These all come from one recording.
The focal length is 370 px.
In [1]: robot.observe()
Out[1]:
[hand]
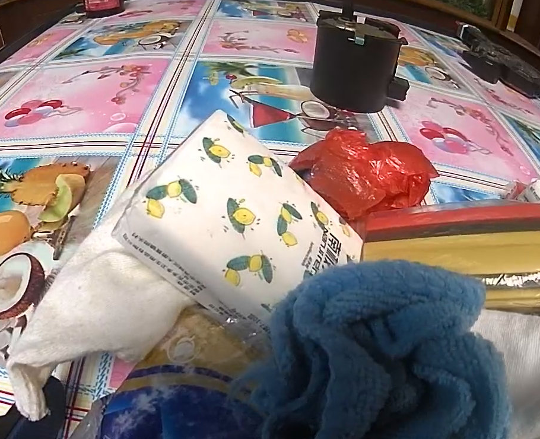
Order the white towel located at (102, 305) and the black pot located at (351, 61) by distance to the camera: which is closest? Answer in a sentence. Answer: Of the black pot located at (351, 61) and the white towel located at (102, 305), the one nearer the lens is the white towel.
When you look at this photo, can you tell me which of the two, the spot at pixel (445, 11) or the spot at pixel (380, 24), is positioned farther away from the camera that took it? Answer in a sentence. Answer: Of the spot at pixel (445, 11) and the spot at pixel (380, 24), the more remote from the camera is the spot at pixel (445, 11).
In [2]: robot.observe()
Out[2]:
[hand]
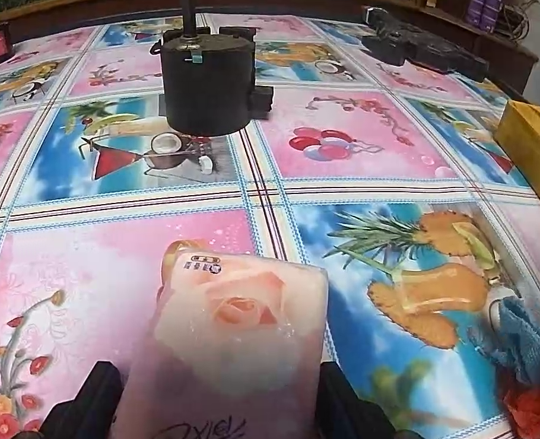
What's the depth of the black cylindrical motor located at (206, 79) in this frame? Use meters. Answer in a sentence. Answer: The range from the camera to the black cylindrical motor located at (206, 79) is 0.201 meters.
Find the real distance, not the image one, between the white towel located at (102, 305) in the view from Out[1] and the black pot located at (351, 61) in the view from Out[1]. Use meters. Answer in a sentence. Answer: distance from the white towel located at (102, 305) in the view from Out[1] to the black pot located at (351, 61) in the view from Out[1] is roughly 0.210 meters
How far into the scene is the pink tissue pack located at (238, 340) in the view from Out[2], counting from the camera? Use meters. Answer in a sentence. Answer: The estimated depth of the pink tissue pack located at (238, 340) in the view from Out[2] from the camera is 0.103 meters.
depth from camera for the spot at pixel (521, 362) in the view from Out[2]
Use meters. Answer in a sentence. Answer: Seen from the camera, the spot at pixel (521, 362) in the view from Out[2] lies at a depth of 0.130 meters.
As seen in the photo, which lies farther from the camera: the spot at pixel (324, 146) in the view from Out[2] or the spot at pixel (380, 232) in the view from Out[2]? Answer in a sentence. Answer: Checking the spot at pixel (324, 146) in the view from Out[2] against the spot at pixel (380, 232) in the view from Out[2], the farther from the camera turns out to be the spot at pixel (324, 146) in the view from Out[2].
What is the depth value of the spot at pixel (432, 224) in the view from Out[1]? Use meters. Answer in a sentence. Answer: The spot at pixel (432, 224) in the view from Out[1] sits 0.130 meters from the camera.
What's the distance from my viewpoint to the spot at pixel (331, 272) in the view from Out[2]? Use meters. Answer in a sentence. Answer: From the look of it, the spot at pixel (331, 272) in the view from Out[2] is 0.158 meters from the camera.
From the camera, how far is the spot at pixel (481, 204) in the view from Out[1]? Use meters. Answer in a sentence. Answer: Measured from the camera, the spot at pixel (481, 204) in the view from Out[1] is 0.131 meters away.
